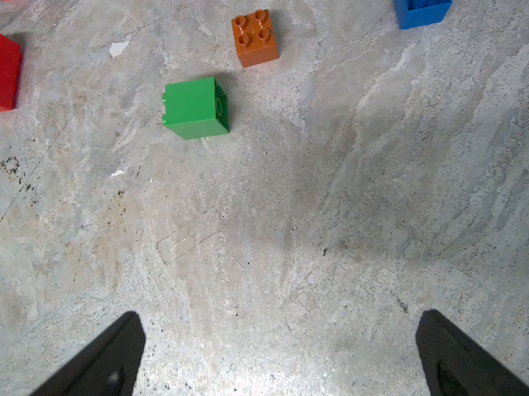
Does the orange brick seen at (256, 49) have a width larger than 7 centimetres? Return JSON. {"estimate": false}
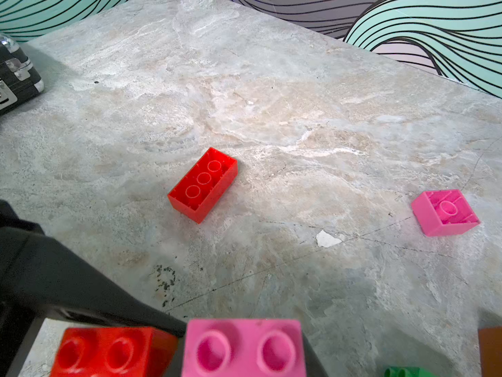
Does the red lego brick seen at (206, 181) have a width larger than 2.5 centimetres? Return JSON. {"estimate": true}
